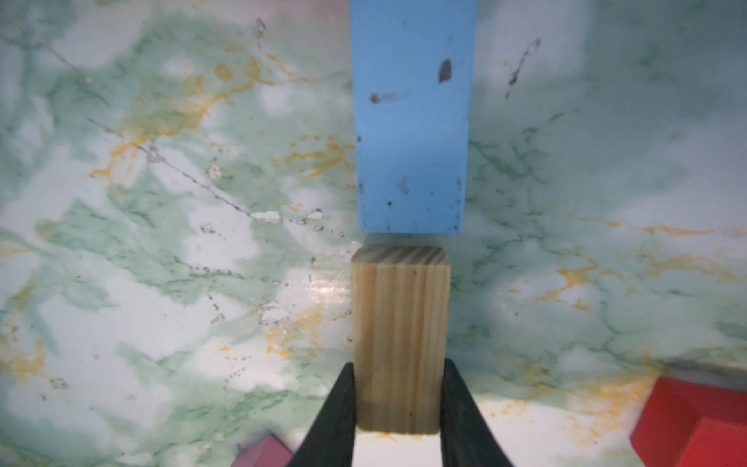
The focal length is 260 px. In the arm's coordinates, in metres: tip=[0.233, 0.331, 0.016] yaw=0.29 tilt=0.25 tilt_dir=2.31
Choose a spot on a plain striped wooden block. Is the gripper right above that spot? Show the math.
Plain striped wooden block: at (400, 335)
Where the gripper would land: (389, 377)
Offset right in the image ≈ 0.004 m
Offset up in the image ≈ 0.025 m
Image right, in the arm's axes = (cos(yaw), sin(yaw)) = (cos(0.29), sin(0.29)) = (0.958, 0.286)
Image up, in the arm's axes = (-sin(yaw), cos(yaw)) = (-0.286, 0.958)
Move = offset right × image right + offset up × image up = 0.004 × (0.958, 0.286) + 0.025 × (-0.286, 0.958) = (-0.003, 0.025) m
Target = tip + move = (0.233, 0.331) + (-0.003, 0.025) = (0.230, 0.356) m
Distance to move = √((-0.003)² + 0.025²) = 0.025 m
Lined up (within 0.02 m)? 0.025 ≥ 0.02, so no
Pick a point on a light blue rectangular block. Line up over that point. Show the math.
Light blue rectangular block: at (410, 121)
Where the gripper would land: (389, 377)
Offset right in the image ≈ 0.005 m
Offset up in the image ≈ 0.081 m
Image right, in the arm's axes = (cos(yaw), sin(yaw)) = (cos(0.29), sin(0.29)) = (0.958, 0.286)
Image up, in the arm's axes = (-sin(yaw), cos(yaw)) = (-0.286, 0.958)
Move = offset right × image right + offset up × image up = 0.005 × (0.958, 0.286) + 0.081 × (-0.286, 0.958) = (-0.018, 0.079) m
Target = tip + move = (0.233, 0.331) + (-0.018, 0.079) = (0.215, 0.410) m
Distance to move = √((-0.018)² + 0.079²) = 0.081 m
Lined up already (within 0.02 m)? 0.081 ≥ 0.02, so no
